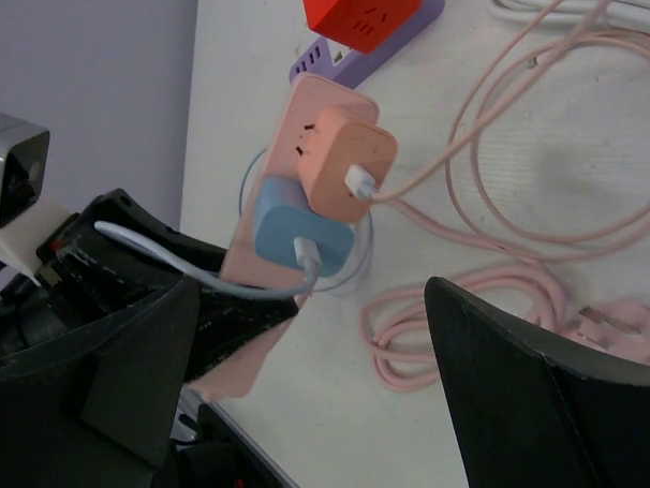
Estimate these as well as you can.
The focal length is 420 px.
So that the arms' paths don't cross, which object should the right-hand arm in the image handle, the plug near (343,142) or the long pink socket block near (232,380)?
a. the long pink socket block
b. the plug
b
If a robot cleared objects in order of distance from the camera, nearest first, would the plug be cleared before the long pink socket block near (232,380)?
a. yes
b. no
a
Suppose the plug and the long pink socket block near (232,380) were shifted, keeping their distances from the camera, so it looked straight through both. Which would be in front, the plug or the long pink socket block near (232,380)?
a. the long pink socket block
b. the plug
b
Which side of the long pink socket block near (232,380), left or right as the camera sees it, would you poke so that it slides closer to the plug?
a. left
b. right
a
